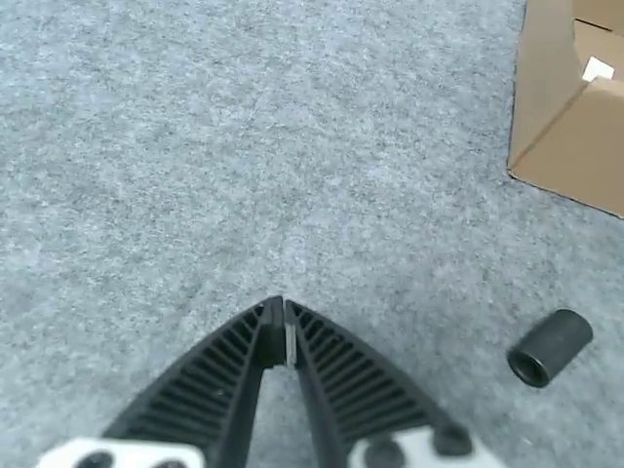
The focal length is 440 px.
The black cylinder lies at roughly 18.1 centimeters from the camera.
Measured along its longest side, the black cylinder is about 3.7 centimeters.
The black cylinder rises 1.7 centimeters from the table.
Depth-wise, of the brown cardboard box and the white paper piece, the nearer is the brown cardboard box.
